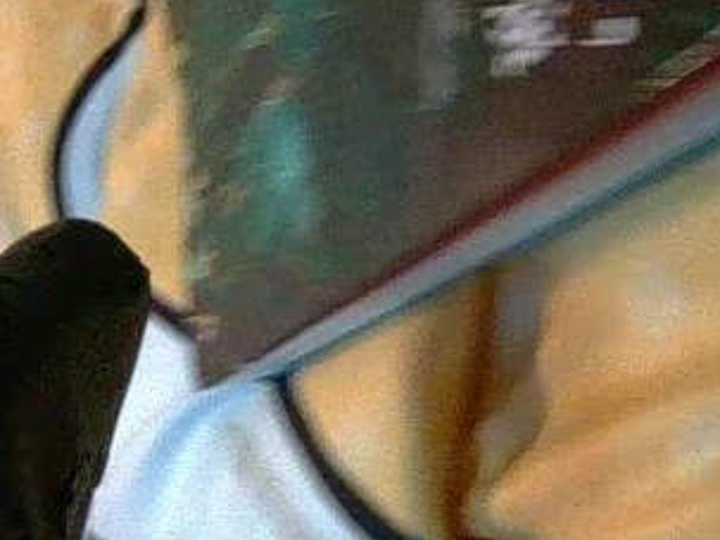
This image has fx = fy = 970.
From where the camera sits, does point (22, 324) lie nearer than point (55, 46)?
Answer:
yep
Measure how far point (22, 324) and point (288, 186) are from each other. Reply in plain English.
Answer:
A straight line from point (22, 324) to point (288, 186) would be 8.2 centimeters long.
From this vantage point, how far off is point (340, 450)? Reply in plain English.
Answer:
In camera coordinates, point (340, 450) has a depth of 17.1 centimeters.
Straight-line distance, point (702, 293) to point (340, 450)? Reply in plain English.
Answer:
The real-world distance between point (702, 293) and point (340, 450) is approximately 7.9 centimeters.
the depth at point (288, 186)? Reply in plain English.
Answer:
The depth of point (288, 186) is 15.9 centimeters.
